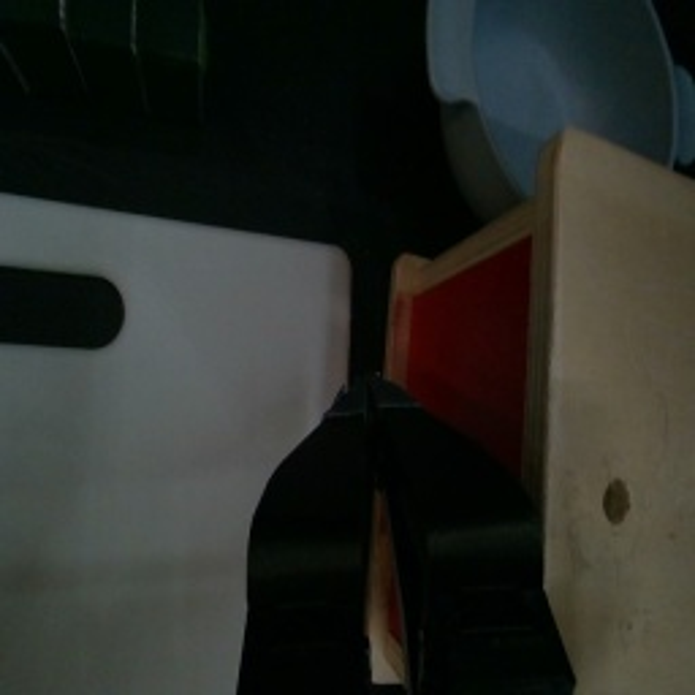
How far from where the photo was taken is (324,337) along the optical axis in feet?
0.652

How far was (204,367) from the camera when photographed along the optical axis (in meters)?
0.181

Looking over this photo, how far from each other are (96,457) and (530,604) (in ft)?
0.528

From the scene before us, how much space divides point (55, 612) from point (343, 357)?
13.7 centimetres

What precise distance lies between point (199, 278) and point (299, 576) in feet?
0.444

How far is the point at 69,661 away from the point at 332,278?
0.156 metres

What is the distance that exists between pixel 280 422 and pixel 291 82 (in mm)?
120

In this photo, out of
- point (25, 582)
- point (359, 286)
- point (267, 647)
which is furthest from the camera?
point (359, 286)

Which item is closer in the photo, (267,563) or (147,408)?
(267,563)

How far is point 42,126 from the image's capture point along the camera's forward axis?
16.7 centimetres

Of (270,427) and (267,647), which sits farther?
(270,427)

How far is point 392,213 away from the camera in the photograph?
8.41 inches

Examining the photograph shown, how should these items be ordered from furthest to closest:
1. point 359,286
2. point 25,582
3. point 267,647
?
point 359,286, point 25,582, point 267,647

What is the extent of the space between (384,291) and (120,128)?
127 mm

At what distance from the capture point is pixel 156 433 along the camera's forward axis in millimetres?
174

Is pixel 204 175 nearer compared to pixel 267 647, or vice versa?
pixel 267 647

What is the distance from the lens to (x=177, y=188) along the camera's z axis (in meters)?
0.182

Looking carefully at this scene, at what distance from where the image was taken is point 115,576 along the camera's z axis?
166 millimetres

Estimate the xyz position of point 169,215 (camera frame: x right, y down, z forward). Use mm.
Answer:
(-75, -42, 180)

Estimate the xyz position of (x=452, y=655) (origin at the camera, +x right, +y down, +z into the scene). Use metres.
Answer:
(0.017, 0.036, 0.065)

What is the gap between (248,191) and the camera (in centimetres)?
19.2

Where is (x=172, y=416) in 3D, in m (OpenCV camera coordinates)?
(-0.072, 0.021, 0.176)

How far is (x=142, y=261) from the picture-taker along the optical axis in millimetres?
176
